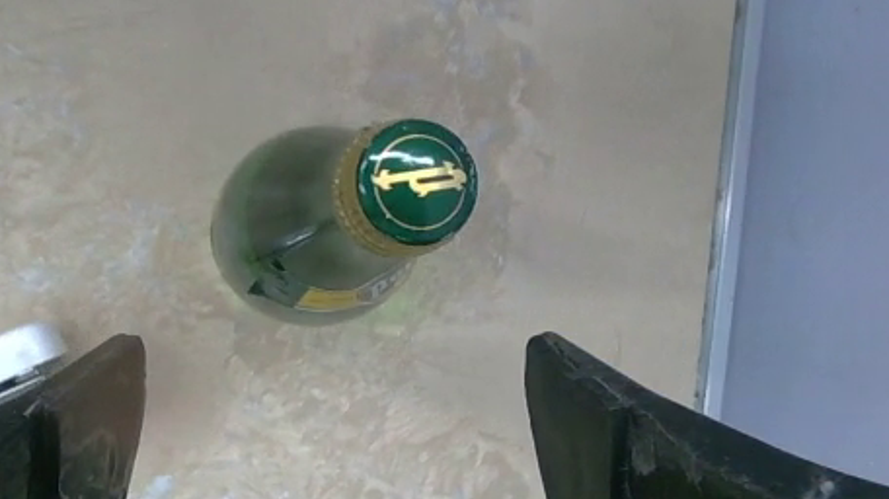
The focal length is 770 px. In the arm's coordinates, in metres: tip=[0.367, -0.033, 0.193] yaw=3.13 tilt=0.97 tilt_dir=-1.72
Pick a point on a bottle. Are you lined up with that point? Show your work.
Bottle: at (303, 193)
Spot straight below the gripper: (254, 331)
Offset right in the image ≈ 0.001 m
Offset up in the image ≈ 0.037 m
Image right, in the arm's axes = (cos(yaw), sin(yaw)) = (cos(3.13), sin(3.13)) = (-1.000, 0.012)
Image up, in the arm's axes = (-sin(yaw), cos(yaw)) = (-0.012, -1.000)
Move = offset right · image right + offset up · image up = 0.001 · (-1.000, 0.012) + 0.037 · (-0.012, -1.000) = (-0.001, -0.037) m
New position = tip + move = (0.367, -0.033) + (-0.001, -0.037) = (0.366, -0.070) m
Distance to move = √((-0.001)² + (-0.037)²) = 0.037 m
Lined up (within 0.02 m)? 0.037 ≥ 0.02, so no
